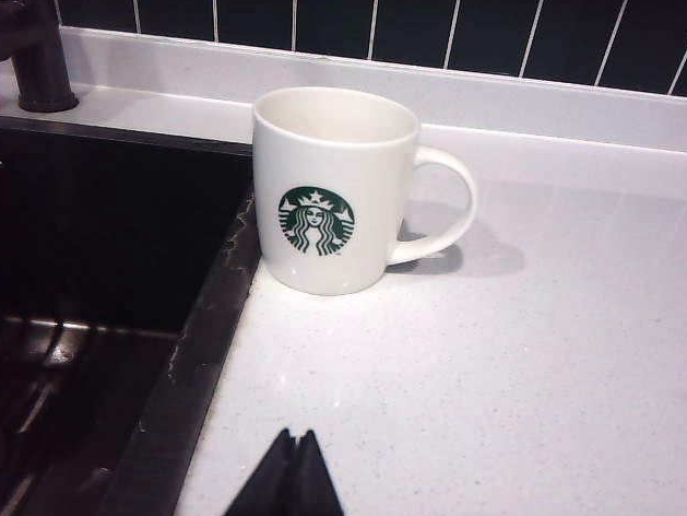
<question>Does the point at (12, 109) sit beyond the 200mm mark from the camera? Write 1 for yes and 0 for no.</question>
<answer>1</answer>
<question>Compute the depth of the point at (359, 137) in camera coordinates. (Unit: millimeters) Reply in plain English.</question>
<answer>About 295mm from the camera.</answer>
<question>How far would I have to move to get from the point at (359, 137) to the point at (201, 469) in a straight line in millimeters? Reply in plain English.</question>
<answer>About 195mm apart.</answer>
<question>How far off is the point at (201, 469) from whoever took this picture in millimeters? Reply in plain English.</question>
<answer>It's roughly 188mm from the lens.</answer>
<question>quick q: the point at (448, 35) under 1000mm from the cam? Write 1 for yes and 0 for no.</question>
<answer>1</answer>
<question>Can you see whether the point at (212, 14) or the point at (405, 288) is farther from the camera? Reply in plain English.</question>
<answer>The point at (212, 14) is further away.</answer>
